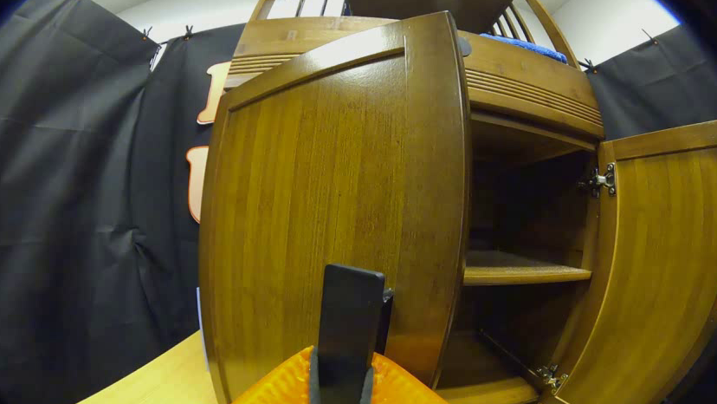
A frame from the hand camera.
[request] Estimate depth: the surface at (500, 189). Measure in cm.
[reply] 60.9 centimetres
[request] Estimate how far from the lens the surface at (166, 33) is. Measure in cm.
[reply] 82.8 centimetres
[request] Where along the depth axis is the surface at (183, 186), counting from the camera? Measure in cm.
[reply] 82.1 centimetres
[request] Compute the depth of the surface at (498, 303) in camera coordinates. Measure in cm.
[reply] 56.2 centimetres
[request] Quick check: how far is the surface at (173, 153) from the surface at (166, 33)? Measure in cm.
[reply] 75.1 centimetres
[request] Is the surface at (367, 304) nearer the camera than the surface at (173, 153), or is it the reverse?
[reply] the surface at (367, 304)
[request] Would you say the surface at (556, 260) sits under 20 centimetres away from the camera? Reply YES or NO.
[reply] NO
